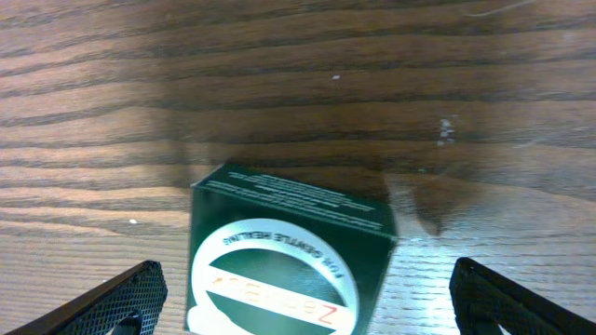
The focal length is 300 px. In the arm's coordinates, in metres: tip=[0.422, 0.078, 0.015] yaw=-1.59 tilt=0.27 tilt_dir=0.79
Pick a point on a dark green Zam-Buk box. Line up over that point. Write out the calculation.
Dark green Zam-Buk box: at (292, 240)
Spot straight below the gripper: (297, 275)
Gap right in the image ≈ -0.001 m
Gap up in the image ≈ 0.013 m
Image right, in the arm's axes = (cos(yaw), sin(yaw)) = (cos(-1.59), sin(-1.59)) = (-0.019, -1.000)
Image up, in the arm's axes = (-sin(yaw), cos(yaw)) = (1.000, -0.019)
Move = gap right × image right + gap up × image up = -0.001 × (-0.019, -1.000) + 0.013 × (1.000, -0.019) = (0.013, 0.001) m
Target = tip + move = (0.422, 0.078) + (0.013, 0.001) = (0.435, 0.079) m
Distance to move = √(0.013² + 0.001²) = 0.013 m
Lined up to begin with (within 0.02 m)? 0.013 < 0.02, so yes
